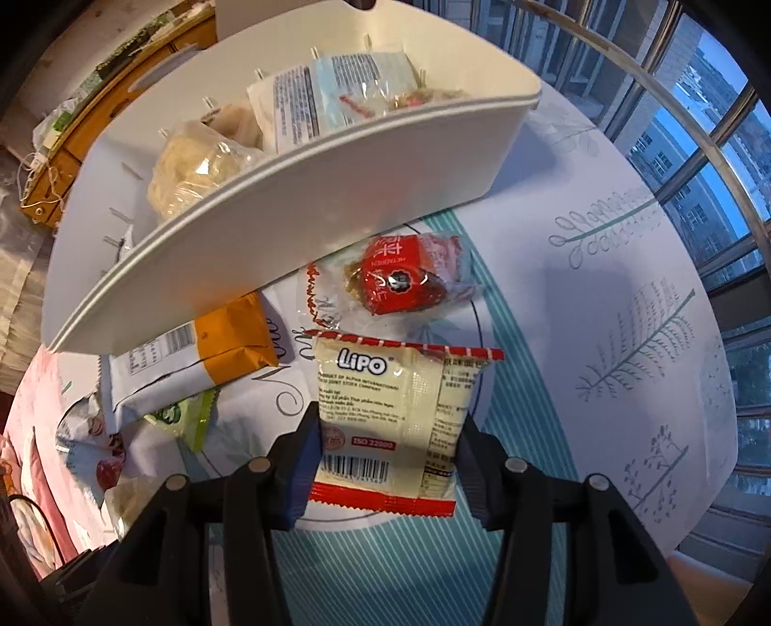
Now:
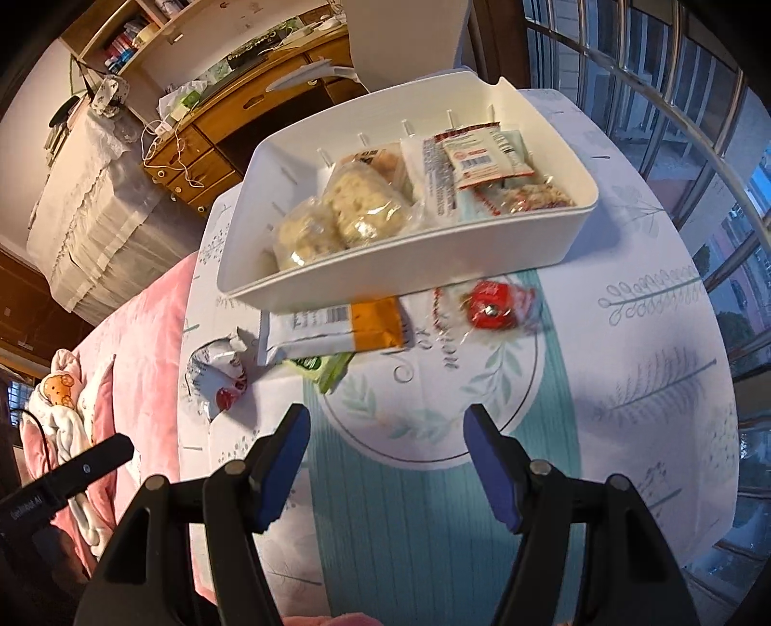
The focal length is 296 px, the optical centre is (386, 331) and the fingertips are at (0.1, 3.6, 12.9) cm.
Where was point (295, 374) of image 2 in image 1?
[161, 431]
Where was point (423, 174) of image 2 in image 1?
[274, 111]
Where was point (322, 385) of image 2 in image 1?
[192, 442]
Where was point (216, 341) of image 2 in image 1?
[74, 406]
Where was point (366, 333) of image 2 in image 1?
[220, 358]
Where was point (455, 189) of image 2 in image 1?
[318, 120]
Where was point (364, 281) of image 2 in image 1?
[197, 277]
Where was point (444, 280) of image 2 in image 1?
[317, 250]
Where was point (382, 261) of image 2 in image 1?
[212, 235]
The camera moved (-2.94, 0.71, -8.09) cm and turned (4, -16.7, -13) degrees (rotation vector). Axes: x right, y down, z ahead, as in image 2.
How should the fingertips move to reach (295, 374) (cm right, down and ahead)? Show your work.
In image 1: (161, 431)
Lens distortion: too large to triangulate
Estimated depth ≈ 27.0 cm
Right of the camera ≈ -8.7 cm
Down from the camera ≈ 4.1 cm
From the fingertips = (right, down, depth) - fingertips = (-8.7, 4.1, 27.0) - (0.1, 3.6, 12.9) = (-8.8, 0.5, 14.1) cm
Would the fingertips close on that exact spot? no
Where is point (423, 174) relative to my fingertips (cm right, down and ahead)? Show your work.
In image 1: (274, 111)
Lens distortion: too large to triangulate
Estimated depth ≈ 23.3 cm
Right of the camera ≈ 3.3 cm
Down from the camera ≈ -13.9 cm
From the fingertips = (right, down, depth) - fingertips = (3.3, -13.9, 23.3) - (0.1, 3.6, 12.9) = (3.2, -17.5, 10.4) cm
Would the fingertips close on that exact spot? no
